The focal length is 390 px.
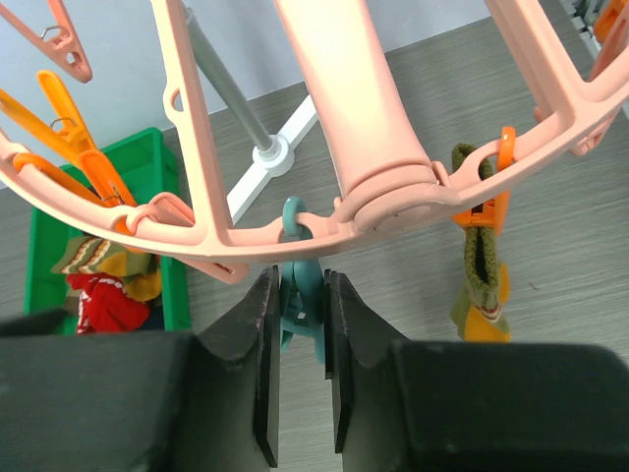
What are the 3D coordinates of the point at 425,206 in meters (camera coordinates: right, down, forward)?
(0.028, -0.007, 0.098)

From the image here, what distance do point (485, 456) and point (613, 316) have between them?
0.477 m

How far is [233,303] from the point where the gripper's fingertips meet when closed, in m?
0.400

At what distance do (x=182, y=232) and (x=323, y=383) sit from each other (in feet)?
1.251

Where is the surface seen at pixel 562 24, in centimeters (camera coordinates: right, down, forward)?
(33.9, -29.0, 52.4)

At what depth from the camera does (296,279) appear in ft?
0.429

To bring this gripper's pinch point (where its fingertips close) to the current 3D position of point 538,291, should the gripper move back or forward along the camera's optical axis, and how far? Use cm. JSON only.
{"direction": "forward", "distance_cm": 27.5}

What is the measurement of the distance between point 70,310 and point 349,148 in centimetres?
63.7

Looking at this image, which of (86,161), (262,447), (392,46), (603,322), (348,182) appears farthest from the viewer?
(392,46)

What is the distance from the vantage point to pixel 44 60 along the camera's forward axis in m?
0.518

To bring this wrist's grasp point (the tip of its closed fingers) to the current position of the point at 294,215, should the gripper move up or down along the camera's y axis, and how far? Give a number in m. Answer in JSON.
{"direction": "up", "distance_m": 0.024}

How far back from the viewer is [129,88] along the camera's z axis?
1.918 ft

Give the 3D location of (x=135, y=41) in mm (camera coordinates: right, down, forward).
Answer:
(-244, -261, 513)

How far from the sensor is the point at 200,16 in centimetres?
49.3

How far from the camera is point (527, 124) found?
49.0cm

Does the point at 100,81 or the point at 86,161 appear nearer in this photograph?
the point at 86,161

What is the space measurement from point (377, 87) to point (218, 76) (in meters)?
0.350

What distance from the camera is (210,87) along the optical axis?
23.79 inches

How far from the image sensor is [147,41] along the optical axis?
0.516m

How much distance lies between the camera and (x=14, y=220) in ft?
2.335

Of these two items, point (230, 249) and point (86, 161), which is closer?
point (230, 249)

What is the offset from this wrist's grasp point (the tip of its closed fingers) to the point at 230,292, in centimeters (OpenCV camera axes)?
(-11.6, 6.1, 38.3)

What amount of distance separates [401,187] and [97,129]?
2.304 feet

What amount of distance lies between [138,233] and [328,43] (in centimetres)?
8.8

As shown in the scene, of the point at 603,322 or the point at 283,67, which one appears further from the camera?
the point at 283,67

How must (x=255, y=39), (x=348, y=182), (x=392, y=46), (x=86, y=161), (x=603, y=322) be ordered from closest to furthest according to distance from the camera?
(x=348, y=182), (x=86, y=161), (x=603, y=322), (x=255, y=39), (x=392, y=46)

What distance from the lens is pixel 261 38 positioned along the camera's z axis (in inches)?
21.21
